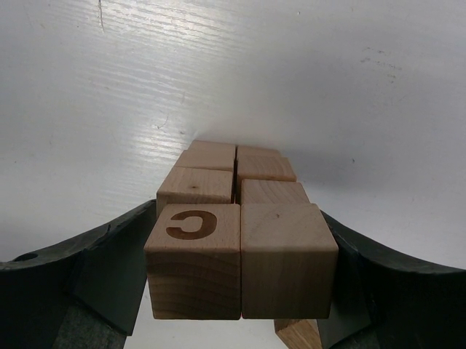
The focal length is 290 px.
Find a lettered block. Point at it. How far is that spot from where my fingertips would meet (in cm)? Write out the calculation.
Where the fingertips would meet: pixel (228, 208), depth ≈ 14.9 cm
Lettered block: pixel (186, 185), depth ≈ 11.9 cm
Ahead = object depth - fingertip depth = 11.9 - 14.9 = -3.0 cm
Right of the fingertips ≈ -1.6 cm
Down from the fingertips ≈ -1.3 cm
Straight-line distance = √(ahead² + right² + down²) = √((-3.0)² + (-1.6)² + (-1.3)²) = 3.6 cm
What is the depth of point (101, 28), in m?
0.171
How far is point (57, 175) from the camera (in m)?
0.208
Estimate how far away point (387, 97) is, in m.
0.184
